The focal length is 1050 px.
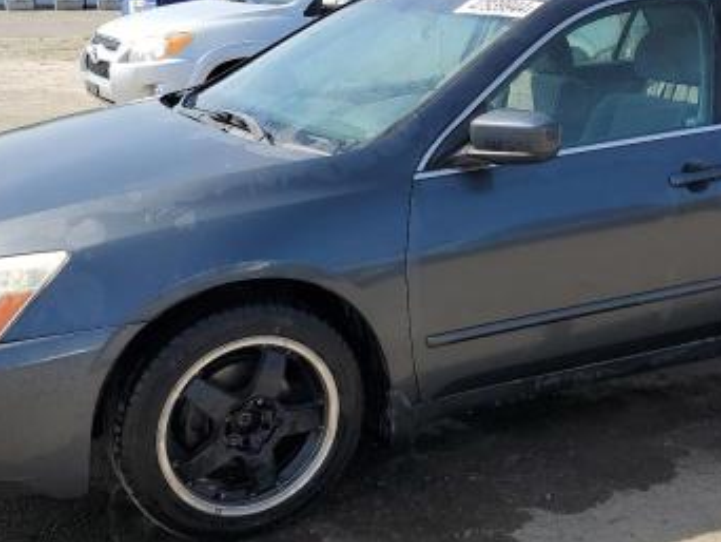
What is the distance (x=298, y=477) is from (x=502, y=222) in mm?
973

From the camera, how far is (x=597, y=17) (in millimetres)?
3467

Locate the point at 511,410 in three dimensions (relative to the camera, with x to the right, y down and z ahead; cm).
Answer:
(56, 52, 391)

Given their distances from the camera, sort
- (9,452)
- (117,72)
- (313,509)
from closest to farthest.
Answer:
(9,452), (313,509), (117,72)

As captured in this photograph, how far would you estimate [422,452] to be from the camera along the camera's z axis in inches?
141

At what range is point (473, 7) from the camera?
3.63 metres

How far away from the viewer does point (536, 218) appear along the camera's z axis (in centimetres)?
321

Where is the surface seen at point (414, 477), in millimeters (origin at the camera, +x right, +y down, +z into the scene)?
(176, 672, 3416)

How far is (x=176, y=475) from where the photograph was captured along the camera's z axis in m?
2.94

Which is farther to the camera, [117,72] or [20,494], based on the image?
[117,72]

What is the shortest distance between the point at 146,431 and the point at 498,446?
51.9 inches

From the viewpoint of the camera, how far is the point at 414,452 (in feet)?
11.8

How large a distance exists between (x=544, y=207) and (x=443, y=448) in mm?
945

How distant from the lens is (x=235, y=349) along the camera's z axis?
9.58ft

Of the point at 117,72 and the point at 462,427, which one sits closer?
the point at 462,427

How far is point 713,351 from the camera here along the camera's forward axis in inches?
146

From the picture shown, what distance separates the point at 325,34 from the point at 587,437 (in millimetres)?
1826

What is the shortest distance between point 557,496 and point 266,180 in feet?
4.40

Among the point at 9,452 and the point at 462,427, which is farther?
the point at 462,427

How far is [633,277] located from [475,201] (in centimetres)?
67

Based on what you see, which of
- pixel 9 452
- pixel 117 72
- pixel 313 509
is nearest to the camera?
pixel 9 452

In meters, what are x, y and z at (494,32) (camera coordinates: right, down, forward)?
(0.44, -0.78, 3.41)

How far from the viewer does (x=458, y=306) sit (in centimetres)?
316
